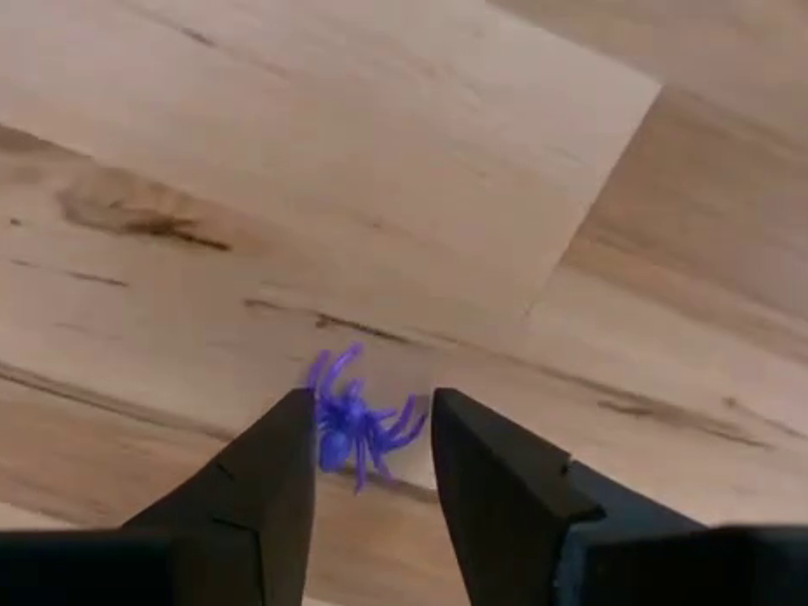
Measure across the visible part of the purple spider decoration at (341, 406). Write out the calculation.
Actual span ≈ 2.3 cm
Edges: (309, 376), (387, 451)
Span in pixels = √((387 − 309)² + (451 − 376)²) = 108 px
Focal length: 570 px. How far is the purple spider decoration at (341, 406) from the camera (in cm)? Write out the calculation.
Distance = focal length × actual span ÷ span in pixels = 570 × 2.3 ÷ 108 = 12.1 cm
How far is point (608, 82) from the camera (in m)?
0.086
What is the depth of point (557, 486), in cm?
6.8
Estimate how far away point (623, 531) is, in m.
0.058
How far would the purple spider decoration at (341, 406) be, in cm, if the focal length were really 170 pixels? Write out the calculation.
Distance = focal length × actual span ÷ span in pixels = 170 × 2.3 ÷ 108 = 3.6 cm
